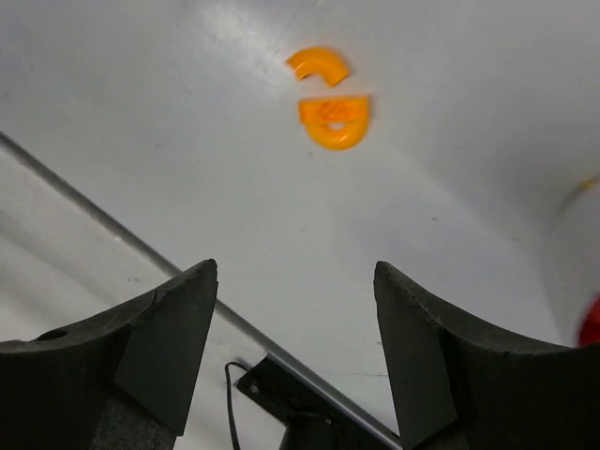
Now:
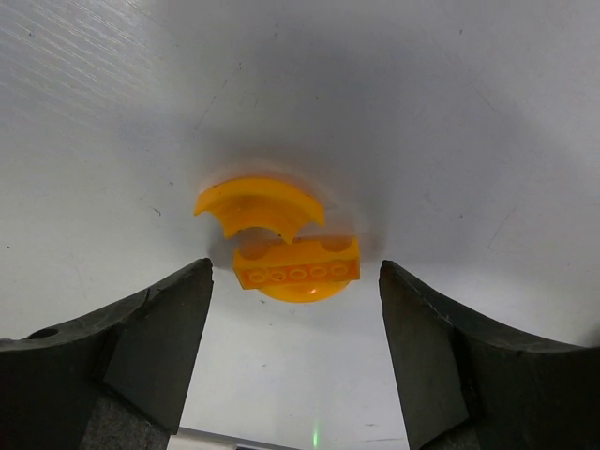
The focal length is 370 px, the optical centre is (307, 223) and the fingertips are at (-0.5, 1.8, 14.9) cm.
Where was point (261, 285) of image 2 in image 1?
[308, 121]
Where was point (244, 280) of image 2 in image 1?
[299, 115]
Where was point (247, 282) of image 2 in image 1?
[301, 117]
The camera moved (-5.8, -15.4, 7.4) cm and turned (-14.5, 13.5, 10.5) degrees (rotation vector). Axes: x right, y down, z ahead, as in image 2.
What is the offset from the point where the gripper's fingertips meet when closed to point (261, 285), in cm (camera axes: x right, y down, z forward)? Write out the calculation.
Match in image 1: (308, 121)
Lens distortion: small
Corrected for the turn = (308, 121) rotated by (14.5, -13.5, -10.5) degrees = (183, 15)
Parallax in y = 15 - 285 = -270 px
Pixels from centre = 15 - 223 = -208 px
Depth = (focal length · move down - pixels from centre · move ahead) / parallax = (370 · (-15.4) - (-208) · 7.4) / (-270) = (-5698 - (-1539.2)) / (-270) = -4158.8 / (-270) = 15.4 cm
Right of the camera = (x - centre x) · depth / focal length = (261 - 307) · 15.4 / 370 = -1.9 cm
Down from the camera = (y - centre y) · depth / focal length = (285 - 223) · 15.4 / 370 = 2.6 cm
Offset = (right, down, depth) - fingertips = (-1.9, 2.6, 15.4) - (-0.5, 1.8, 14.9) = (-1.4, 0.8, 0.5) cm
Between the fingers? yes
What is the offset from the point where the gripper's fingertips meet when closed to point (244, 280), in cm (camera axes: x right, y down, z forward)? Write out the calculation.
Match in image 1: (299, 115)
Lens distortion: small
Corrected for the turn = (299, 115) rotated by (14.5, -13.5, -10.5) degrees = (170, 8)
Parallax in y = 8 - 280 = -272 px
Pixels from centre = 8 - 223 = -215 px
Depth = (focal length · move down - pixels from centre · move ahead) / parallax = (370 · (-15.4) - (-215) · 7.4) / (-272) = (-5698 - (-1591)) / (-272) = -4107 / (-272) = 15.1 cm
Right of the camera = (x - centre x) · depth / focal length = (244 - 307) · 15.1 / 370 = -2.6 cm
Down from the camera = (y - centre y) · depth / focal length = (280 - 223) · 15.1 / 370 = 2.3 cm
Offset = (right, down, depth) - fingertips = (-2.6, 2.3, 15.1) - (-0.5, 1.8, 14.9) = (-2.1, 0.5, 0.2) cm
Between the fingers? maybe
